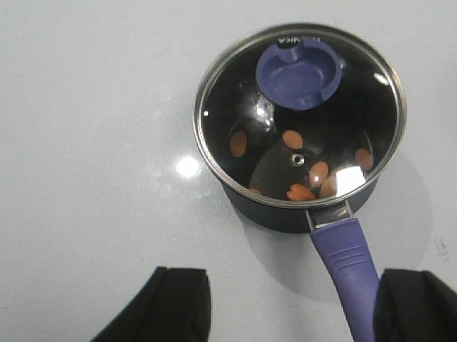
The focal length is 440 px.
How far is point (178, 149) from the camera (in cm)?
45.4
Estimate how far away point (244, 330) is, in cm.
38.5
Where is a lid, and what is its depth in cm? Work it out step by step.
Location: (302, 71)
Edge pixels: (194, 115), (404, 115)
Size in the image = 404 − 194 = 210 px
True size ≈ 16.8 cm
Depth = focal length × true size / size in the image = 440 × 16.8 / 210 = 35.2 cm
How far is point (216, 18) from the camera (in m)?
0.517
